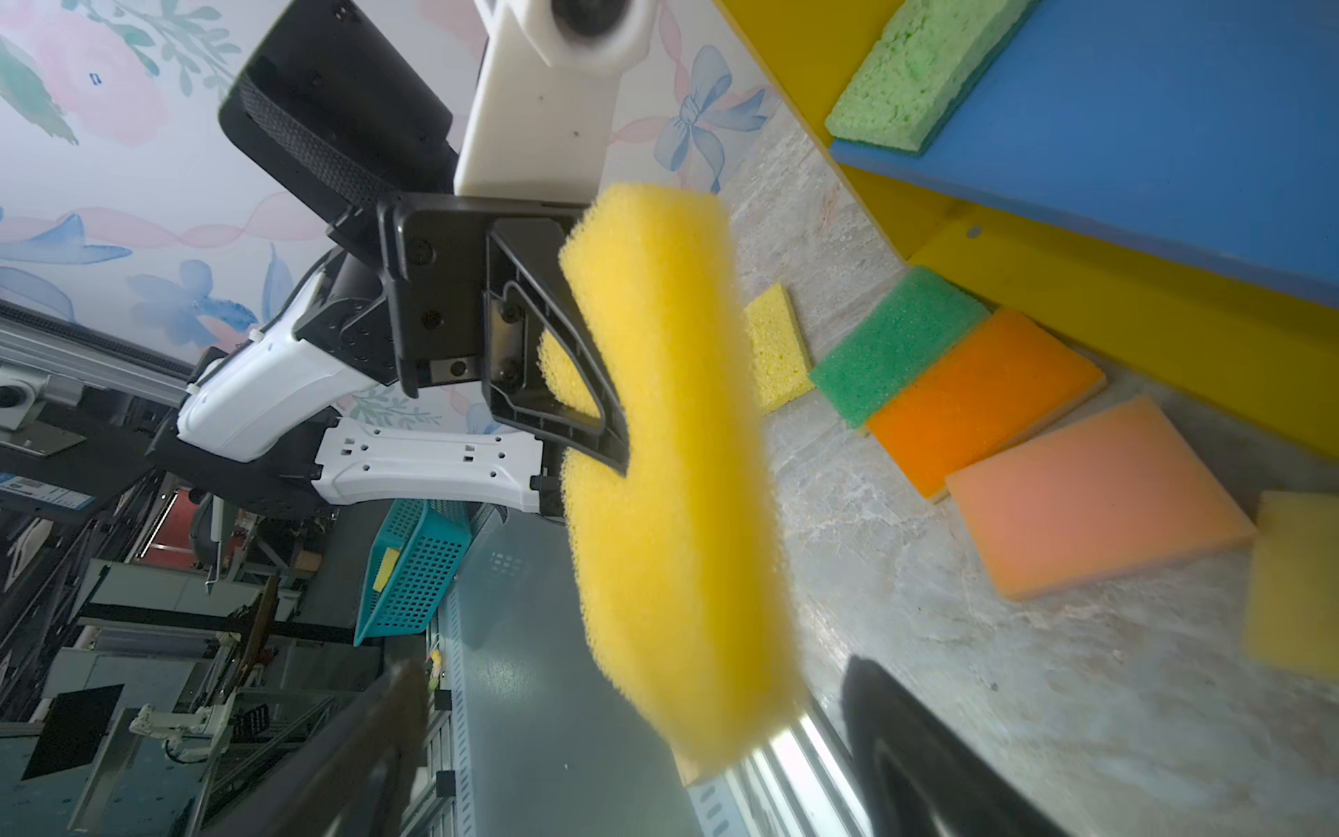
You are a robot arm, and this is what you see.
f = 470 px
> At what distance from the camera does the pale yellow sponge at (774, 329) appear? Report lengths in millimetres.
Its depth is about 465mm.
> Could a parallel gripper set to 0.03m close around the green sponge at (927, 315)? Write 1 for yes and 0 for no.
0
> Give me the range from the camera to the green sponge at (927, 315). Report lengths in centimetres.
Around 34.9cm.
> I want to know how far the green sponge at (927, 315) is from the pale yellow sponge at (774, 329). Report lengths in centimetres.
My estimate is 14.1cm.
